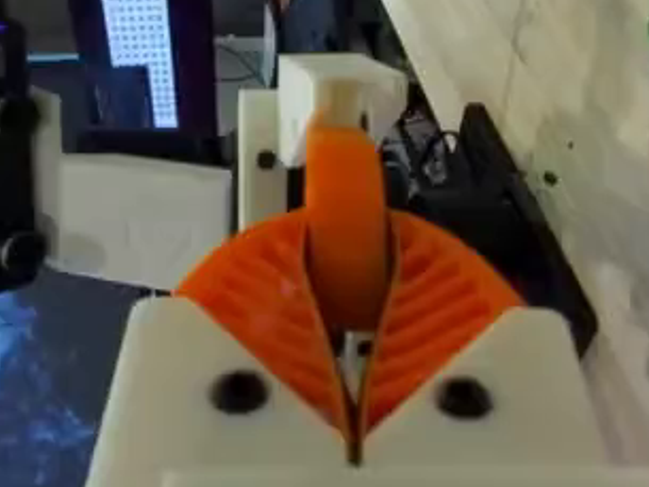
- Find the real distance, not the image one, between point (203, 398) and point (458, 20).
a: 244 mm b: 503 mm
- b: 503 mm
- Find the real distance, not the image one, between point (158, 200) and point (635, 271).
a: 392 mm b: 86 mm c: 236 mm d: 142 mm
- c: 236 mm
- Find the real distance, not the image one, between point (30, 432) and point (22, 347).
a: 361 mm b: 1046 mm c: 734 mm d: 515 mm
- a: 361 mm
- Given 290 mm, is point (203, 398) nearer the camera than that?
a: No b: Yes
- b: Yes
